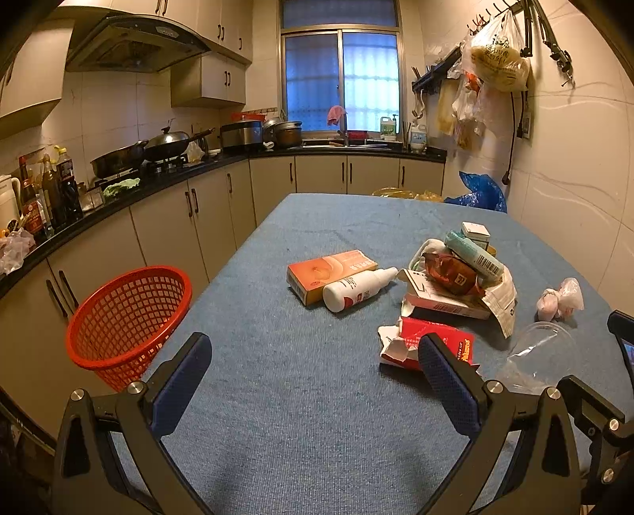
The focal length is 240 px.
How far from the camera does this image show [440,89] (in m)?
1.157

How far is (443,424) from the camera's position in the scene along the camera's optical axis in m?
0.134

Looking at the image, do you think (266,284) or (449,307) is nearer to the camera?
(449,307)

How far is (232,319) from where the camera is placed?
0.790 feet

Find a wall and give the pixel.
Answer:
(575, 178)

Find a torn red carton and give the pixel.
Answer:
(451,337)

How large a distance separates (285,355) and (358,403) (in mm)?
77

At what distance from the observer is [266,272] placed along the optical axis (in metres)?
0.319

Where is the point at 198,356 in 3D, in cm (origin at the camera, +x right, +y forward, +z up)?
(-5.1, 9.2, -4.1)

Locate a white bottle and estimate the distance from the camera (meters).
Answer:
(357, 289), 0.249 meters

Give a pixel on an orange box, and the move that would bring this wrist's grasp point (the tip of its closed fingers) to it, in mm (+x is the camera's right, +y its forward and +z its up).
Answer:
[331, 273], offset (19, 142, 23)

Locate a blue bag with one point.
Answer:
(482, 194)

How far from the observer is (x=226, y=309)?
0.254 meters

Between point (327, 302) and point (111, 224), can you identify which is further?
point (111, 224)

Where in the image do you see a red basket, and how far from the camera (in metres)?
[127,317], 0.313 metres

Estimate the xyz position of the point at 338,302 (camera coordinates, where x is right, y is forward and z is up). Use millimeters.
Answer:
(23, 240, -39)

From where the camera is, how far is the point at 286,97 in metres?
1.945

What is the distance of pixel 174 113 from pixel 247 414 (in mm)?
2028

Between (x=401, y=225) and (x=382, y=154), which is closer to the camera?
(x=401, y=225)

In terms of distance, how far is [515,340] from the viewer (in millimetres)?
193

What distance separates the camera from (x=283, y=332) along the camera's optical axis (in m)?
0.228

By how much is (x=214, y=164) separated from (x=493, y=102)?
142.2cm

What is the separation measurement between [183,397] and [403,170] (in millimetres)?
1754
